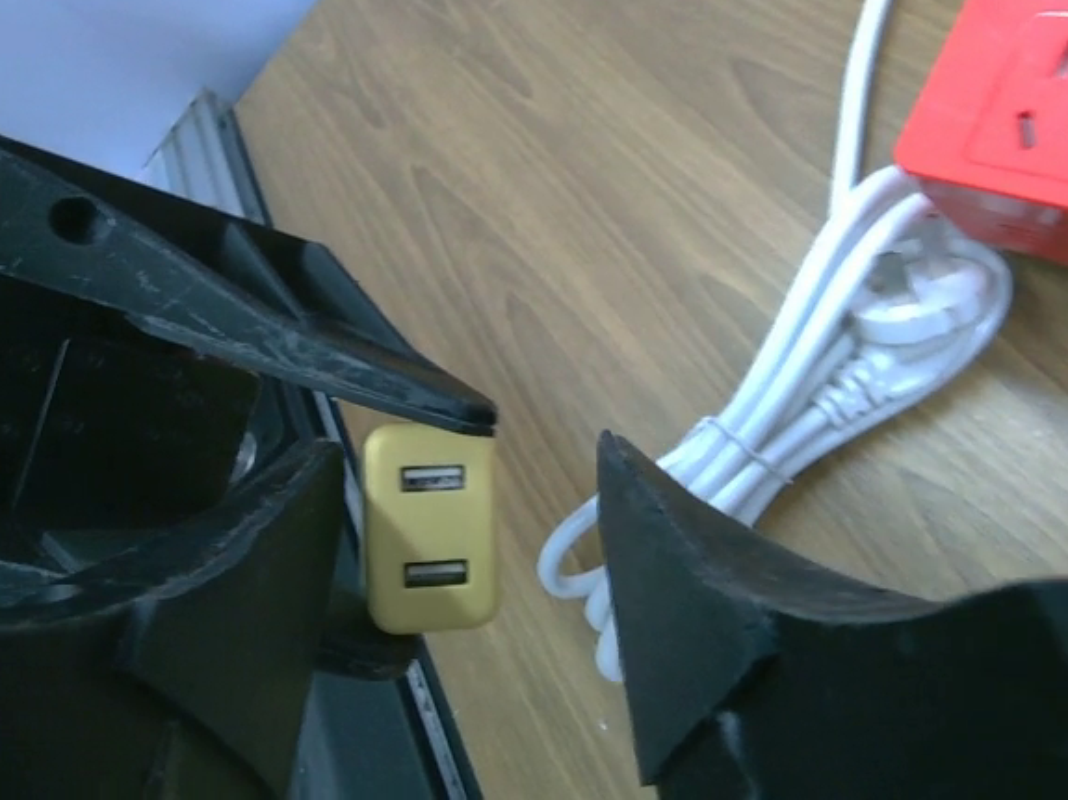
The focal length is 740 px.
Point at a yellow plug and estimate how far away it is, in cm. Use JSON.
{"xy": [431, 578], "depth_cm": 13.9}
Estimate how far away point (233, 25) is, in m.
0.607
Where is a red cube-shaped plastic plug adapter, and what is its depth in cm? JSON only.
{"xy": [994, 140], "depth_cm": 14.5}
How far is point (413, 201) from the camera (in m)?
0.402
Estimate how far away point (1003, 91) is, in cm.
14.4
